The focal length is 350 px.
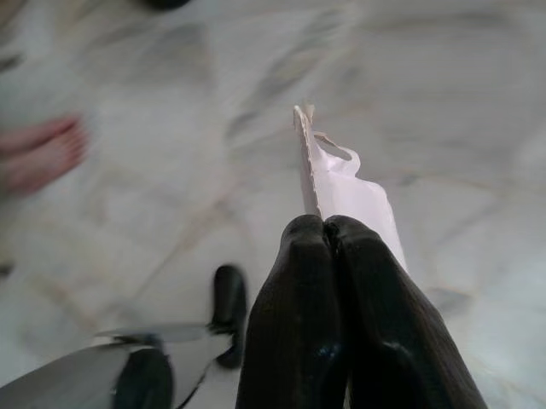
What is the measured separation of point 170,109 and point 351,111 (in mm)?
438

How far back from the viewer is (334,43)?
813 mm

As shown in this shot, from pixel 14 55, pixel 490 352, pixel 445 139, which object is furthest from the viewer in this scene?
pixel 14 55

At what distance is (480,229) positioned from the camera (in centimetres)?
64.3

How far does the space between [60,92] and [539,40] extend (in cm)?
124.3

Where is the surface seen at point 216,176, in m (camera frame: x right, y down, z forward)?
(-0.128, -0.061, 0.789)

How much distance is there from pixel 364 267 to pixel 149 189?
824 millimetres

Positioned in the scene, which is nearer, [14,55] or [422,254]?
[422,254]

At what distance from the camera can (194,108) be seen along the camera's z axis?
0.839m

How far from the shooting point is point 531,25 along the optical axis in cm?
83.7

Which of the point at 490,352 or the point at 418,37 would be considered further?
the point at 418,37

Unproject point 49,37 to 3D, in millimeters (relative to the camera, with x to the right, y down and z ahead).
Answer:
(-654, -490, 1007)

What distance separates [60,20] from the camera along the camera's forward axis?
100.8 cm

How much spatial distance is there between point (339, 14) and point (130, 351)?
0.832m

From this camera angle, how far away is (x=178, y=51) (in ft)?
2.887

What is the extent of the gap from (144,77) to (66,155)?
28.2 cm

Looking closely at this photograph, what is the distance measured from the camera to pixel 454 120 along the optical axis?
800 millimetres

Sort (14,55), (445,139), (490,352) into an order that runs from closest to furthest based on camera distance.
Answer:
(490,352), (445,139), (14,55)

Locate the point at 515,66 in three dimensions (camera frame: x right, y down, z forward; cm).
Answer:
(58.7, -33.1, 82.7)

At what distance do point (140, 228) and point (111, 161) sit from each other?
200 mm

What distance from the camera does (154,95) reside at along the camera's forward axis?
0.872 metres

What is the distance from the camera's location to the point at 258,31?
0.842 meters
